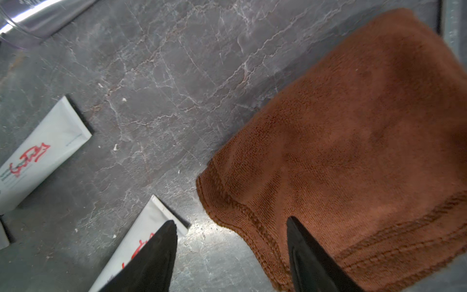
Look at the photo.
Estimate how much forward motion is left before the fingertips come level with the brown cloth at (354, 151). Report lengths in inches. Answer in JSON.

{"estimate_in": 1.6}

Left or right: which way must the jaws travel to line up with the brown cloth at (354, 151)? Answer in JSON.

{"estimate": "right"}

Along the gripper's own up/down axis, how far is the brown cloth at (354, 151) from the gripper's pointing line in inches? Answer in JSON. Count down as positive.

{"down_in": -1.2}

